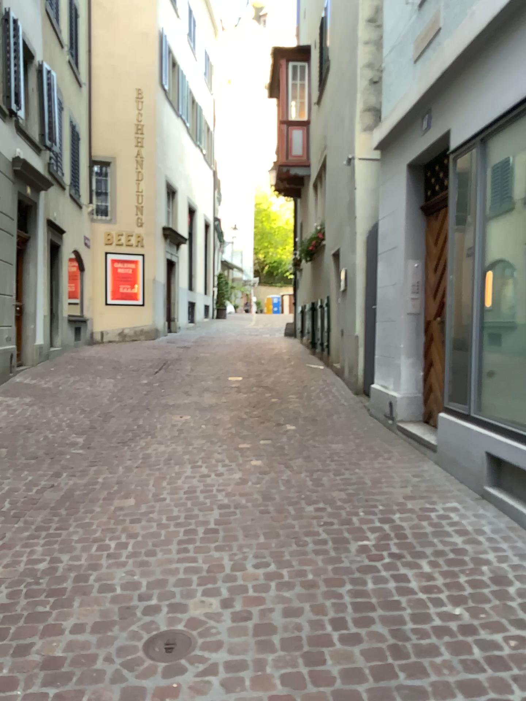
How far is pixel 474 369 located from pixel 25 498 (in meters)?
3.04

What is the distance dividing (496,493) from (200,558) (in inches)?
72.2

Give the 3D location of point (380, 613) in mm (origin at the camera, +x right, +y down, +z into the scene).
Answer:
(479, 1090, 2334)

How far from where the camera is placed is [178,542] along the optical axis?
3.04m

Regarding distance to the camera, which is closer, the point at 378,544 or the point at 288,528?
the point at 378,544

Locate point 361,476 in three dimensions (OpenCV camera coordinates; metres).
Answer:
(0.69, 0.93, 4.02)

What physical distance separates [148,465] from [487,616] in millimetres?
2702

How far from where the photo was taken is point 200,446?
4875 millimetres

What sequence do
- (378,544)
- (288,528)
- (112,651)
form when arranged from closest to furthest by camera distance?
1. (112,651)
2. (378,544)
3. (288,528)

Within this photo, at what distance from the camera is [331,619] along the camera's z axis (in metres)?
2.31

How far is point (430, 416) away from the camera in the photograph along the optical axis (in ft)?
15.9

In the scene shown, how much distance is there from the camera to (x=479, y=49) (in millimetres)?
3752

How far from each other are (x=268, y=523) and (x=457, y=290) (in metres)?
2.07

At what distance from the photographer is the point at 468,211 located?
3.89 meters

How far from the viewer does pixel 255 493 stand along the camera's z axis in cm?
375

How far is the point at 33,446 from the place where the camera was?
4.80 meters

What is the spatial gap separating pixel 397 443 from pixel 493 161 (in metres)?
2.39

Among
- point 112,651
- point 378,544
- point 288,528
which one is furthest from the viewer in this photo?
point 288,528

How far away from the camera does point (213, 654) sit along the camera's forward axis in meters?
2.12

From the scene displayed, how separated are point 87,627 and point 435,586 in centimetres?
147

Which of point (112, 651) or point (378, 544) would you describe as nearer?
point (112, 651)

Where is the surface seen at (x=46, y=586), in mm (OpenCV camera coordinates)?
(-975, 1102, 2627)
